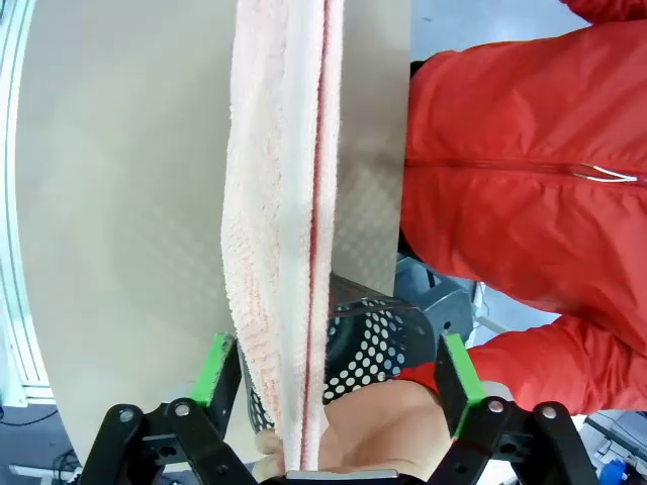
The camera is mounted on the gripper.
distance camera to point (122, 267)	18.0 inches
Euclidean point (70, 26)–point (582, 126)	25.4 inches
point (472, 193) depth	17.6 inches
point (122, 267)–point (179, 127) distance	8.2 inches
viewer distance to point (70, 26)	13.6 inches
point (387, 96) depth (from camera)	21.5 inches
